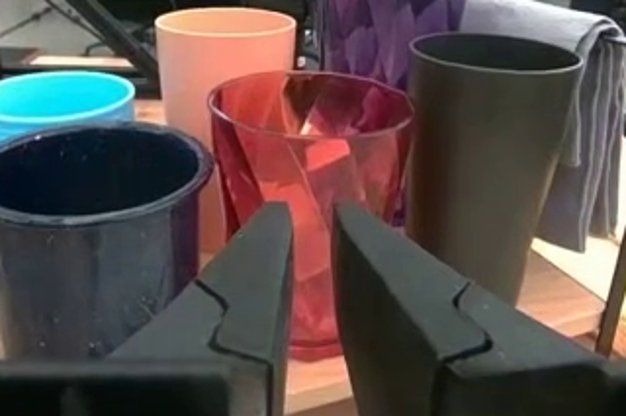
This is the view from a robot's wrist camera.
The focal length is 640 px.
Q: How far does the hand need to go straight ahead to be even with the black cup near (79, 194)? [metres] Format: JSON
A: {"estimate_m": 0.170}
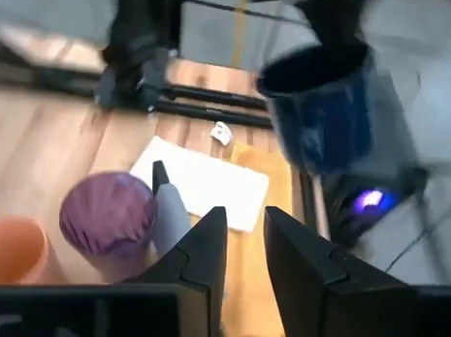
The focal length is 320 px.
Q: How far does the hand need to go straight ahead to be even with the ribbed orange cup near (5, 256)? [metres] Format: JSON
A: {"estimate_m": 0.185}
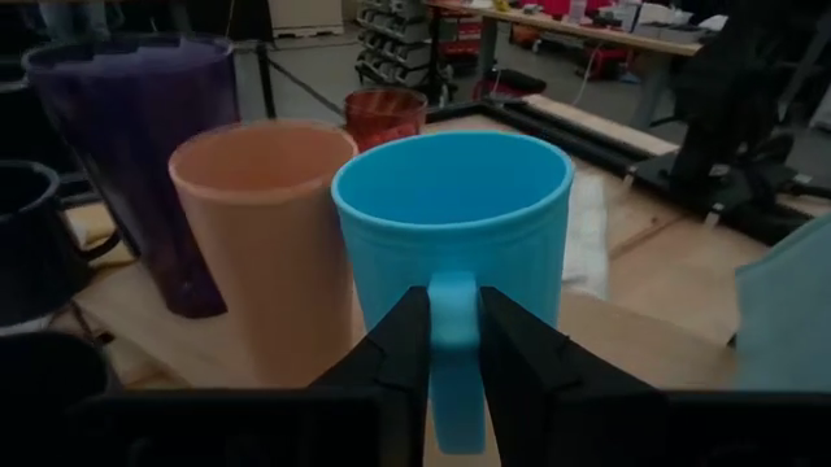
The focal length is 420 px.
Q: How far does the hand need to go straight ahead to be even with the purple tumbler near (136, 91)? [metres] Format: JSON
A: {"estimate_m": 0.097}
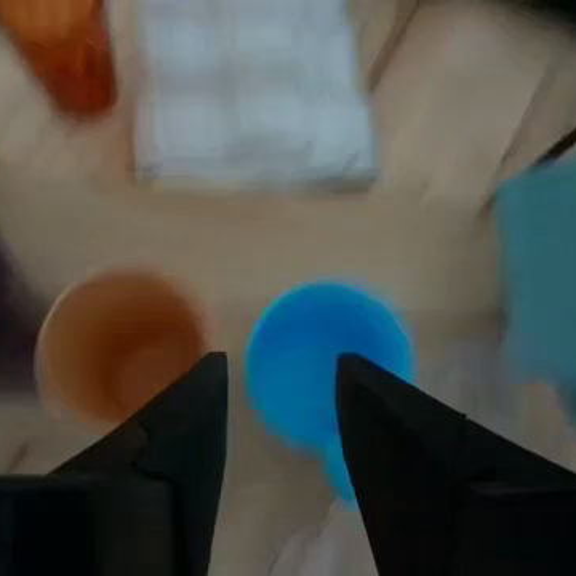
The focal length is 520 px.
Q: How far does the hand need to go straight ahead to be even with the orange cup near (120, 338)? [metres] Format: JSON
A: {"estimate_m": 0.160}
